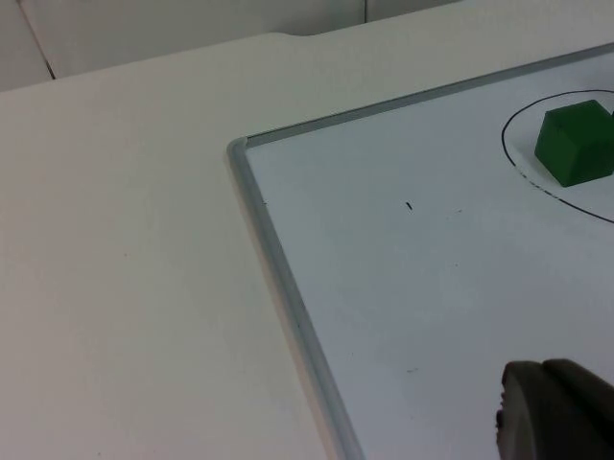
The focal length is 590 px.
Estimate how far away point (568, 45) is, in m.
0.681
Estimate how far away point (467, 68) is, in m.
0.662
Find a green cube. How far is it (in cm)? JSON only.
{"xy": [576, 144], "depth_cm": 49.5}
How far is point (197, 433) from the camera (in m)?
0.396
